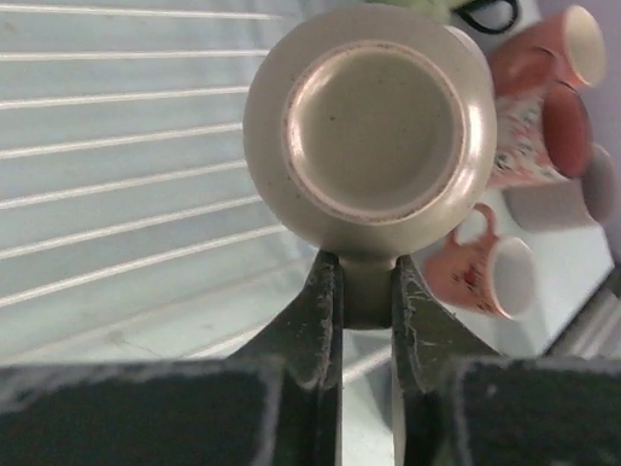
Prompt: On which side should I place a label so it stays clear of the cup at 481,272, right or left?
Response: left

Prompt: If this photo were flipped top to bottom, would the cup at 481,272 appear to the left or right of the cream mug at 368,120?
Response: right

